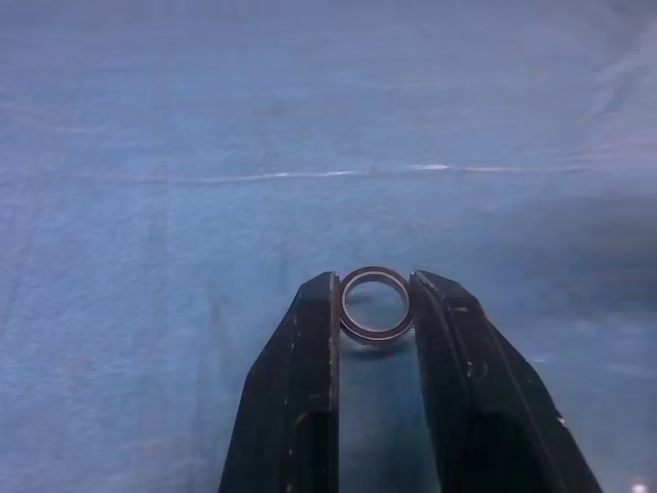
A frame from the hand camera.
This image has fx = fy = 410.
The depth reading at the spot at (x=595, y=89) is twenty-two centimetres.
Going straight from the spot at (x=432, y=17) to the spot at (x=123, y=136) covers twenty-three centimetres.
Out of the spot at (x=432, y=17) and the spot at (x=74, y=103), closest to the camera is the spot at (x=74, y=103).
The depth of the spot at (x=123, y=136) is seventeen centimetres.
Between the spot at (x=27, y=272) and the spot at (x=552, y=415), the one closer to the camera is the spot at (x=552, y=415).
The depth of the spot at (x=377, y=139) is seventeen centimetres.
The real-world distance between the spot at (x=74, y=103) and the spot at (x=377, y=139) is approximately fourteen centimetres.
